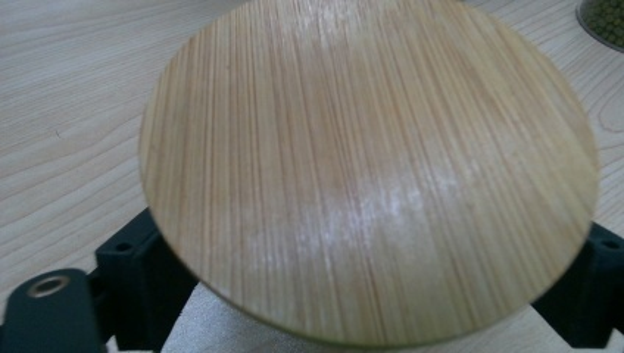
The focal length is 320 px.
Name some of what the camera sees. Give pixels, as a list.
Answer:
- round bamboo lid [368,169]

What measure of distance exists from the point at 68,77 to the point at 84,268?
0.110 m

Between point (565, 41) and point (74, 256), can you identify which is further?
point (565, 41)

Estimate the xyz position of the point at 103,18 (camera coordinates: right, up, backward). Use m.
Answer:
(-0.127, 0.097, -0.193)

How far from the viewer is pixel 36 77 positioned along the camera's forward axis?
168 millimetres

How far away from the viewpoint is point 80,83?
16.5 centimetres

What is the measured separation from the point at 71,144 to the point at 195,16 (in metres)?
0.102

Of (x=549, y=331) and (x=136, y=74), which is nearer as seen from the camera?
(x=549, y=331)

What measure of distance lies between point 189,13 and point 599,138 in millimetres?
227

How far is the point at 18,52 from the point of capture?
17.9 centimetres

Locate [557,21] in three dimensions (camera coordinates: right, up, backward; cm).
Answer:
(14.9, 9.5, -19.3)

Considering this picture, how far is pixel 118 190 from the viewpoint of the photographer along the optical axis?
0.437ft

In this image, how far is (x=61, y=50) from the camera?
7.01 inches

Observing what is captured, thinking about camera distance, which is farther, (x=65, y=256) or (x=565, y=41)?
(x=565, y=41)

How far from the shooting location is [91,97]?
160 millimetres

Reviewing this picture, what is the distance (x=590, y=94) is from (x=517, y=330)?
130 millimetres

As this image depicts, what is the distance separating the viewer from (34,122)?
15.2 cm

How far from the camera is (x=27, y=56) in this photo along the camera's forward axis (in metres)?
0.177
